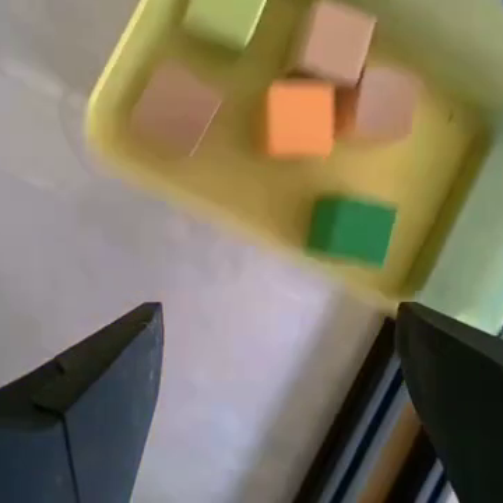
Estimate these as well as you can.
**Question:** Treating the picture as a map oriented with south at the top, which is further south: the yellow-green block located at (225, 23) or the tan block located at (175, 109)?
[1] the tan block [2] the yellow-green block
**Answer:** 2

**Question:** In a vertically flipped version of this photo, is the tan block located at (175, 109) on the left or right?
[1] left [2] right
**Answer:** 1

